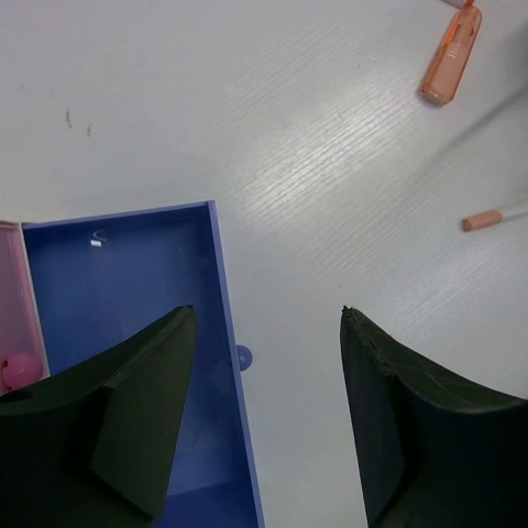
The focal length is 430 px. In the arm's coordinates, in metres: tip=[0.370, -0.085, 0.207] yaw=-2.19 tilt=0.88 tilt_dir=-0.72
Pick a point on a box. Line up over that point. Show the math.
Box: pixel (57, 292)
Spot straight below the gripper: (244, 289)
Offset right in the picture ≈ -0.138 m
Offset up in the picture ≈ 0.000 m
Picture right, in the arm's axes = (cos(yaw), sin(yaw)) = (cos(-2.19), sin(-2.19)) = (-0.580, -0.814)
Picture up, in the arm's axes = (-sin(yaw), cos(yaw)) = (0.814, -0.580)
Move = offset right · picture right + offset up · picture up = -0.138 · (-0.580, -0.814) + 0.000 · (0.814, -0.580) = (0.080, 0.112) m
Target = tip + move = (0.370, -0.085) + (0.080, 0.112) = (0.450, 0.027) m
Distance to move = √(0.080² + 0.112²) = 0.138 m
Already lined up (within 0.02 m)? 0.138 ≥ 0.02, so no
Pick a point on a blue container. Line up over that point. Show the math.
Blue container: pixel (109, 274)
Spot straight below the gripper: (244, 289)
Offset right in the picture ≈ -0.102 m
Offset up in the picture ≈ 0.012 m
Picture right, in the arm's axes = (cos(yaw), sin(yaw)) = (cos(-2.19), sin(-2.19)) = (-0.580, -0.814)
Picture up, in the arm's axes = (-sin(yaw), cos(yaw)) = (0.814, -0.580)
Move = offset right · picture right + offset up · picture up = -0.102 · (-0.580, -0.814) + 0.012 · (0.814, -0.580) = (0.069, 0.076) m
Target = tip + move = (0.370, -0.085) + (0.069, 0.076) = (0.439, -0.009) m
Distance to move = √(0.069² + 0.076²) = 0.103 m
Already lined up (within 0.02 m)? 0.103 ≥ 0.02, so no
